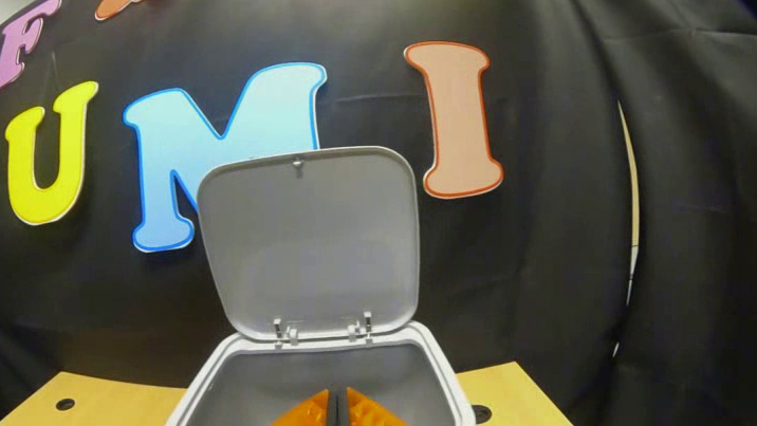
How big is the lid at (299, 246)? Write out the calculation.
Physical span ≈ 18.8 cm
Edge pixels: (207, 257), (417, 234)
Span in the image = √((417 − 207)² + (257 − 234)²) = 211 px
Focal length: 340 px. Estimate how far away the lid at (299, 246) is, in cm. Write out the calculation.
Distance from the camera = focal length × physical span ÷ span in the image = 340 × 18.8 ÷ 211 = 30.3 cm
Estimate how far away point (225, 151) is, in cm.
47.0
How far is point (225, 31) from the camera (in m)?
0.445
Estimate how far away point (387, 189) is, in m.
0.269
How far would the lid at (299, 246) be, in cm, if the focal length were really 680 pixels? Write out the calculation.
Distance from the camera = focal length × physical span ÷ span in the image = 680 × 18.8 ÷ 211 = 60.6 cm
